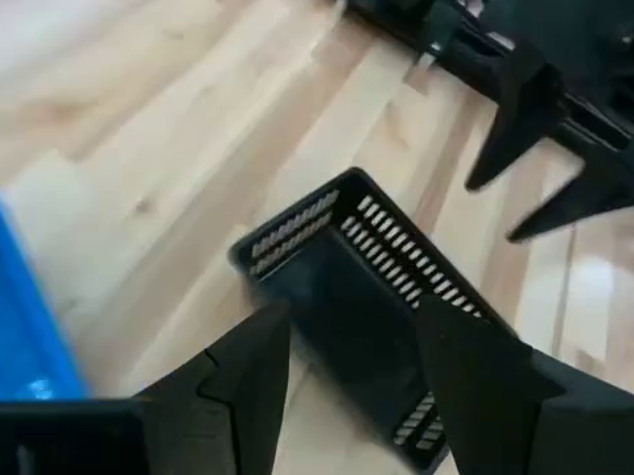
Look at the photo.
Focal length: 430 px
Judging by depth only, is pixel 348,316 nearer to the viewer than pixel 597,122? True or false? True
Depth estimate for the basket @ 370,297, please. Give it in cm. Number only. 30.4
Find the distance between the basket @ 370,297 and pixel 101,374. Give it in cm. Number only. 17.5
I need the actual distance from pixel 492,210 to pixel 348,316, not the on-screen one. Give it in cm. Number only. 18.6
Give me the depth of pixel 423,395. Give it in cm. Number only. 28.3
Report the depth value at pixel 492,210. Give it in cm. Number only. 39.0
